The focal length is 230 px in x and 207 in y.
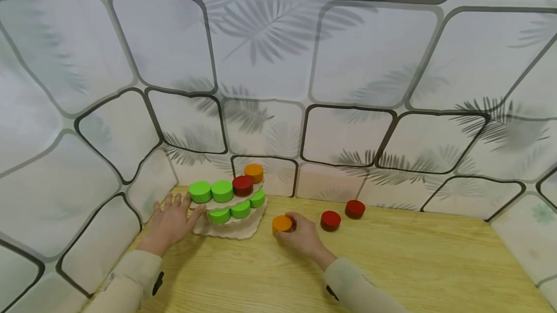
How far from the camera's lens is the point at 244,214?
2.006 ft

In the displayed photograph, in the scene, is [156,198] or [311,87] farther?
[156,198]

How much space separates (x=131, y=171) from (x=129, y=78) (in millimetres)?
232

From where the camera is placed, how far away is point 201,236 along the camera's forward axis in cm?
62.3

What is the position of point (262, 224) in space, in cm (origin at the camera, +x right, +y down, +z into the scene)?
(-4.6, 21.0, 65.5)

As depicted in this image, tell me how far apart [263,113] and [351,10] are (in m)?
0.270

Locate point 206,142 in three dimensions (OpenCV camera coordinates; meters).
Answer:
(-0.189, -0.042, 0.611)

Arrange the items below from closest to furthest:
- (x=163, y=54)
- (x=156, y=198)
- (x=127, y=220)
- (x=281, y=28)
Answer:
1. (x=281, y=28)
2. (x=163, y=54)
3. (x=127, y=220)
4. (x=156, y=198)

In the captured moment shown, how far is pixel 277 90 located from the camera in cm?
48.9

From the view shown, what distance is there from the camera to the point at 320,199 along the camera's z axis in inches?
29.47

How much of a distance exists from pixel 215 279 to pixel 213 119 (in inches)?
16.26

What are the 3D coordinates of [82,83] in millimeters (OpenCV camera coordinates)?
(-363, -150, 424)

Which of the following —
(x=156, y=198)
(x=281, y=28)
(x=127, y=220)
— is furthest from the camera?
(x=156, y=198)

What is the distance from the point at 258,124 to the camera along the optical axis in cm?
56.3

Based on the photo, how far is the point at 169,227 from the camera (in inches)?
19.47

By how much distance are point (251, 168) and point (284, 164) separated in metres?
0.094

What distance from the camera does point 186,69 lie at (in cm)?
47.8

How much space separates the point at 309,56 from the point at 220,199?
1.368 feet

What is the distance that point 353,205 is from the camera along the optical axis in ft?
2.279

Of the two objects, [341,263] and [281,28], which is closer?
[281,28]

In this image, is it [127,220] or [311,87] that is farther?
[127,220]

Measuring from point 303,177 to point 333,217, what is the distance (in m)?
0.146

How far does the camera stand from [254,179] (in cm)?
62.0
